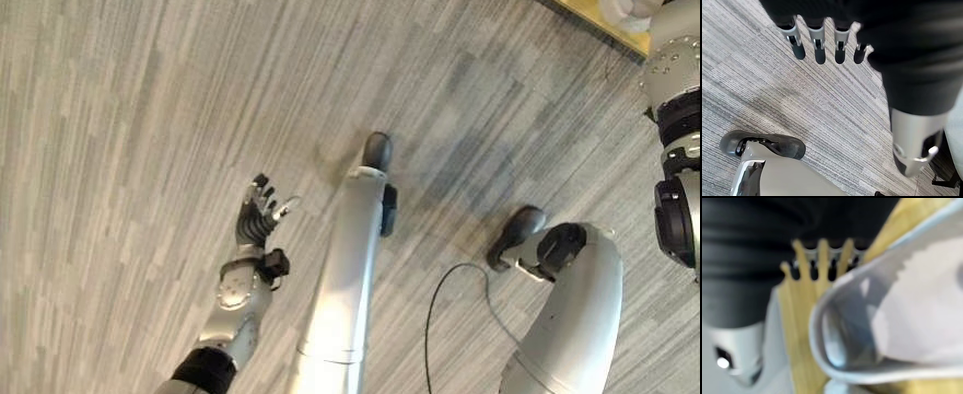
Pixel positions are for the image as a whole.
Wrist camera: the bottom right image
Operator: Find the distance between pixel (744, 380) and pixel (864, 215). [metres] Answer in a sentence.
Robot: Measured point to point, pixel (744, 380) and pixel (864, 215) are 0.16 m apart.
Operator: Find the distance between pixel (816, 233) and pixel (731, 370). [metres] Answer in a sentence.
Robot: Measured point to point, pixel (816, 233) and pixel (731, 370) are 0.12 m apart.
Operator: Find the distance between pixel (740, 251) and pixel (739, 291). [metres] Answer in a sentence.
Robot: Measured point to point, pixel (740, 251) and pixel (739, 291) are 0.02 m apart.
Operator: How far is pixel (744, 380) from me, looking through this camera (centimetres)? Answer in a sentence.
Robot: From the viewpoint of this photo, pixel (744, 380) is 12 cm away.
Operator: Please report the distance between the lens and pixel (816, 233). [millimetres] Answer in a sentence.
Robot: Looking through the camera, pixel (816, 233) is about 74 mm away.
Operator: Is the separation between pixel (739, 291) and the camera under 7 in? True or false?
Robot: true
